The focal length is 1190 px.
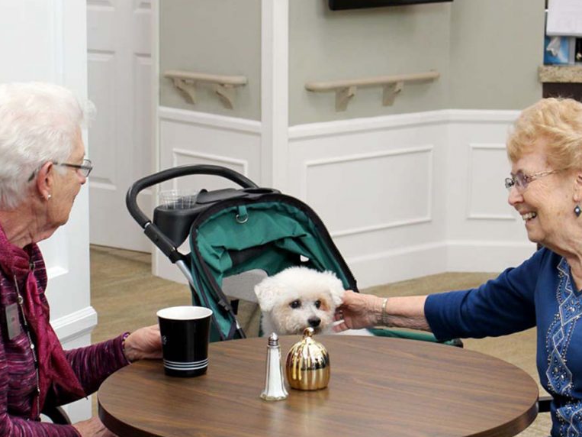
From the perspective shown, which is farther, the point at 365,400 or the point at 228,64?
the point at 228,64

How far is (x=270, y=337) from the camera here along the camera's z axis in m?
2.16

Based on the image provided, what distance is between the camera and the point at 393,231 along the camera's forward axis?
5683 millimetres

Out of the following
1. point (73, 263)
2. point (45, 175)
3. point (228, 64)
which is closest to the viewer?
point (45, 175)

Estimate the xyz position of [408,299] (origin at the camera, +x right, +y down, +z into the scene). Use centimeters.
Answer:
(26, 18, 265)

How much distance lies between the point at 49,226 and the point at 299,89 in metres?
3.16

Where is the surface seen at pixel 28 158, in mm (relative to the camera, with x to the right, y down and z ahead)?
(-447, -102, 2039)

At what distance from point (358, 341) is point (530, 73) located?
11.5 ft

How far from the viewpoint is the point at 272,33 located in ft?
16.6

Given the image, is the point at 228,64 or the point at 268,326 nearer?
the point at 268,326

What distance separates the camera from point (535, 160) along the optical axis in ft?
7.37

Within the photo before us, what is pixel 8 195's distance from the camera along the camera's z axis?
207cm

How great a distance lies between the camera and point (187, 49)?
5.47 m

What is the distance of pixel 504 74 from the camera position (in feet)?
18.9

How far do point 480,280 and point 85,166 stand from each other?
3813mm

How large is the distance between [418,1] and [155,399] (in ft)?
12.1

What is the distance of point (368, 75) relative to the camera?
546 centimetres

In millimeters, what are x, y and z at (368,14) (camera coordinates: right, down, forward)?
(349, -925, 5405)

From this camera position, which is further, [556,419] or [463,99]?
[463,99]

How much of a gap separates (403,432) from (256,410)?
0.89ft

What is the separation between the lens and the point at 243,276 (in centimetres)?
316

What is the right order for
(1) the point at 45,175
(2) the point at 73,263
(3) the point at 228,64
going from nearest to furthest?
(1) the point at 45,175
(2) the point at 73,263
(3) the point at 228,64

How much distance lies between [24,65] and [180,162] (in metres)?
2.85
